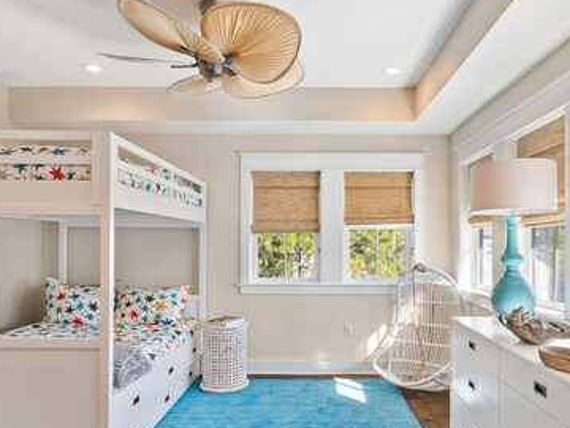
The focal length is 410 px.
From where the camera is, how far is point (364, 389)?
132 inches

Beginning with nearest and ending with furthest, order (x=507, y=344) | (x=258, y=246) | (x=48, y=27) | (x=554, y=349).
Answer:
(x=554, y=349)
(x=507, y=344)
(x=48, y=27)
(x=258, y=246)

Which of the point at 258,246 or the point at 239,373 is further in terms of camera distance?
the point at 258,246

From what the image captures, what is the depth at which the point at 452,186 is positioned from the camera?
3887 mm

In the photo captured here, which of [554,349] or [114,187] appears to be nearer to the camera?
[554,349]

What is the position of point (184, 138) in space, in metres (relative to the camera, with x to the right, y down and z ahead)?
(-0.96, -0.72, 4.13)

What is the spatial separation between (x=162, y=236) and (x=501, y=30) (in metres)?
3.28

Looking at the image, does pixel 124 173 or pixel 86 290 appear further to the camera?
pixel 86 290

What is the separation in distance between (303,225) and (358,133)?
41.2 inches

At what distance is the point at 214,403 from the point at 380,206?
232 cm

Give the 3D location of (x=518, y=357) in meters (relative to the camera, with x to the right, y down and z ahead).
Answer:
(0.95, 0.58, 1.53)

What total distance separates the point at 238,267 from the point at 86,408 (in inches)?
79.3

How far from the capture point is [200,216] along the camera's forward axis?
12.6 feet

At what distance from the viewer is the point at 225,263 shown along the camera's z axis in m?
4.03

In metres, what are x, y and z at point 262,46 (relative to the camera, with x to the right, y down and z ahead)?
(-0.10, -0.83, 2.12)

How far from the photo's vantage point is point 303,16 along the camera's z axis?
8.40 ft

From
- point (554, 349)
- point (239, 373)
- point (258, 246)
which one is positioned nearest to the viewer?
point (554, 349)

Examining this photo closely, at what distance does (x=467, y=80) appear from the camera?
105 inches

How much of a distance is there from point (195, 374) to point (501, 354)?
2824 mm

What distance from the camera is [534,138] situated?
2524 mm

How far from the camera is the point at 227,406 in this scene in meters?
3.09

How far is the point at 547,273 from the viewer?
8.21 ft

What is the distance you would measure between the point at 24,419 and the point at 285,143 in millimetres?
2917
